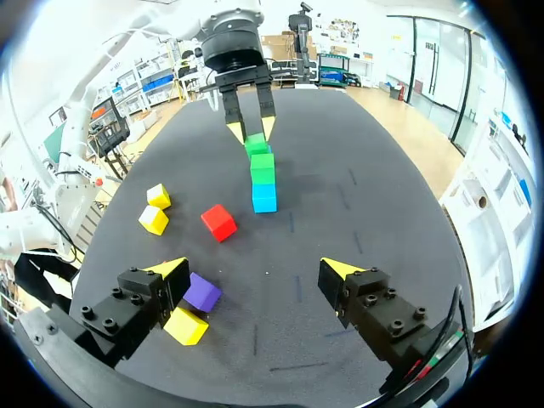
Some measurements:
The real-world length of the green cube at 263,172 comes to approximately 4.0 centimeters.
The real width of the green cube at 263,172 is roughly 2.8 centimeters.
